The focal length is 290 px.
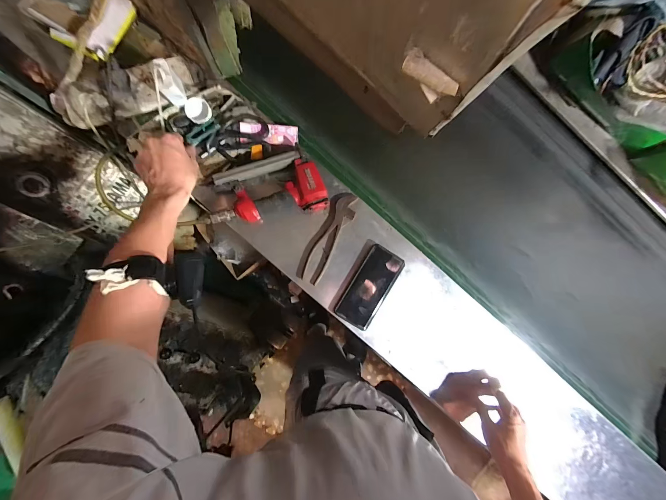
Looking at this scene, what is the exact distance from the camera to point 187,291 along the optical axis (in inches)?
14.40

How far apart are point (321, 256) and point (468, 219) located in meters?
0.371

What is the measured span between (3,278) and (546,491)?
125.3cm

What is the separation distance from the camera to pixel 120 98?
0.538 meters

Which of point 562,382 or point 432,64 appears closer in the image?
point 432,64

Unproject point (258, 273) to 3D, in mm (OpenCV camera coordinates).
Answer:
(-362, 112, 1410)

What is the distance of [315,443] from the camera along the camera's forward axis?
33.7 cm

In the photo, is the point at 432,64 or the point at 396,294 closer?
the point at 432,64

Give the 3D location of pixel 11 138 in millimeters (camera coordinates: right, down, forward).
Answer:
(-656, -226, 588)

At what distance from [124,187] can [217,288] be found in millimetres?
688

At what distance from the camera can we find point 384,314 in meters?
0.623

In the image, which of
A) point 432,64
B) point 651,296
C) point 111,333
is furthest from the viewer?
point 651,296

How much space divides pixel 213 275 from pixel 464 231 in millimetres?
1055

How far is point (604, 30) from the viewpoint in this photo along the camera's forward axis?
0.565 metres

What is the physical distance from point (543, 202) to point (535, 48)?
0.353 meters

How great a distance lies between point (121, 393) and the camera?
0.244 metres

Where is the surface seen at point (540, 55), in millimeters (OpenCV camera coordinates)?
(476, -445, 661)

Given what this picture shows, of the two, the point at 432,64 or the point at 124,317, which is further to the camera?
the point at 124,317

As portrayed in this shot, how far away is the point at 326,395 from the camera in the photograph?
1.797ft

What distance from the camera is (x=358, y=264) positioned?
2.007 feet

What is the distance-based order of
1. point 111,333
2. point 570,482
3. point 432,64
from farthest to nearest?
point 570,482, point 111,333, point 432,64

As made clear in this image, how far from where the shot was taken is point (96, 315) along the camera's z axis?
0.991 feet

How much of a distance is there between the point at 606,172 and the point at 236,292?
4.454ft
